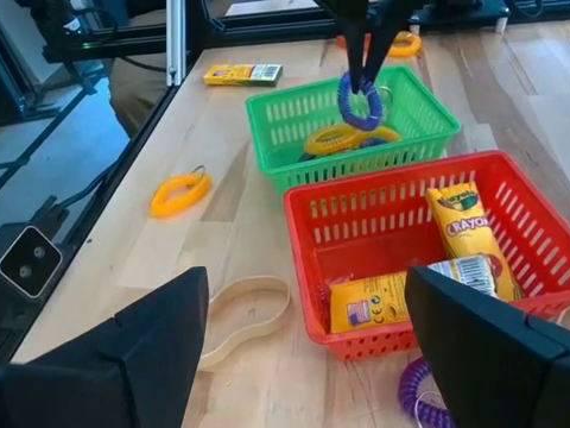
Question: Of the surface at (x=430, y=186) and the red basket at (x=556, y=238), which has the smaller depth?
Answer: red basket at (x=556, y=238)

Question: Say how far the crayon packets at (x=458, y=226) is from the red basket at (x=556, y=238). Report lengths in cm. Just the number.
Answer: 5.1

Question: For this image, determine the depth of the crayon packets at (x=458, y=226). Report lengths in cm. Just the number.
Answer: 24.4

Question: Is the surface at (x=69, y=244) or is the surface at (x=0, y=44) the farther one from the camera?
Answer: surface at (x=0, y=44)

